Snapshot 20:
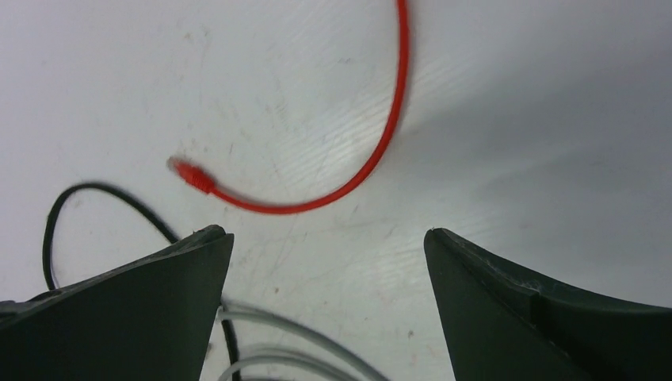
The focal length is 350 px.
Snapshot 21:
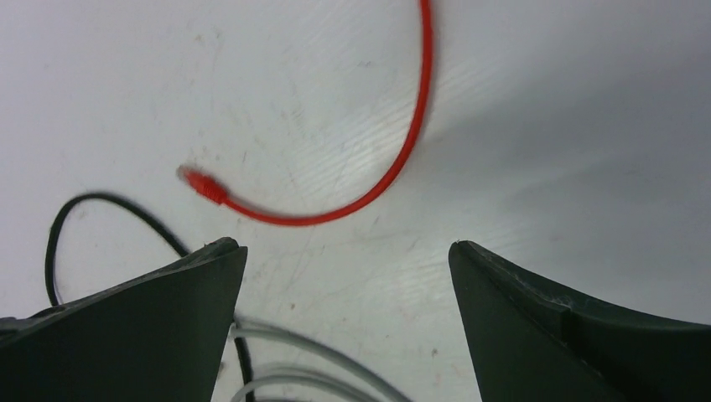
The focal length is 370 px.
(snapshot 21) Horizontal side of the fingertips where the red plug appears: left
